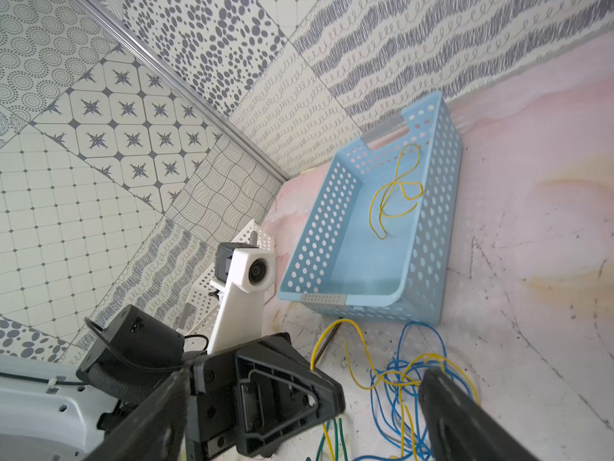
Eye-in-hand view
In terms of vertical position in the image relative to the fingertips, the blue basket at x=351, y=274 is further up.
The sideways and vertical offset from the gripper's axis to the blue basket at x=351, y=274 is 7.5 cm to the right and 15.2 cm down.
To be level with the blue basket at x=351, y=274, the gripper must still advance 28.3 cm.
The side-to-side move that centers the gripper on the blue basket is 7.5 cm to the right.
